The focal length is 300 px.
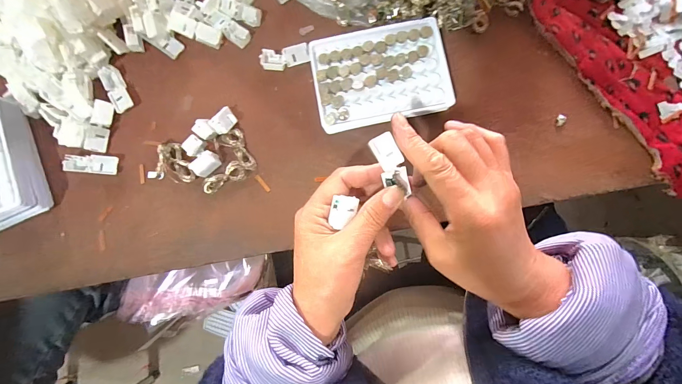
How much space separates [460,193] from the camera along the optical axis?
20.4 centimetres

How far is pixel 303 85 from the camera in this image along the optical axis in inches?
13.39

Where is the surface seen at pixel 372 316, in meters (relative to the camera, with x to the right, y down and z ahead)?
(0.042, 0.169, 0.411)

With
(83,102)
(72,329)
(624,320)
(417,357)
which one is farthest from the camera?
(72,329)

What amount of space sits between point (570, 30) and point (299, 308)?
38.3 centimetres

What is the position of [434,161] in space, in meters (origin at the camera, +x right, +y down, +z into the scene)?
(0.065, -0.021, 0.210)

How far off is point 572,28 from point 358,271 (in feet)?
1.098

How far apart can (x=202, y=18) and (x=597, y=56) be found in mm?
431

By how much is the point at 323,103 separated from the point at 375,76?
0.191 ft

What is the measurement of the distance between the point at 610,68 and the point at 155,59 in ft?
1.630

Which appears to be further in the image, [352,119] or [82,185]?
[82,185]

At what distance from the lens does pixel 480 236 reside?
0.204 meters

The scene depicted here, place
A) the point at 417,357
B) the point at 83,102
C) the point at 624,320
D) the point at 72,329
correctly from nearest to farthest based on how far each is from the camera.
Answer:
1. the point at 624,320
2. the point at 417,357
3. the point at 83,102
4. the point at 72,329

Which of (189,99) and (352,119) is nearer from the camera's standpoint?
(352,119)

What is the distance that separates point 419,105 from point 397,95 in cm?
2.4

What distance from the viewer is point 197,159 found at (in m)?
0.315

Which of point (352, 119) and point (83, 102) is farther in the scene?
point (83, 102)

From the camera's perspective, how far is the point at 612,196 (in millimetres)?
621

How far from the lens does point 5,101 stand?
0.336 metres

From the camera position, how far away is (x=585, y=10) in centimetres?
31.7

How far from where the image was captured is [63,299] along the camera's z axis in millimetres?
536

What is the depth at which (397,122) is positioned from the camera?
0.222 m

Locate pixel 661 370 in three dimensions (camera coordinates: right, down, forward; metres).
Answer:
(0.228, 0.127, 0.216)
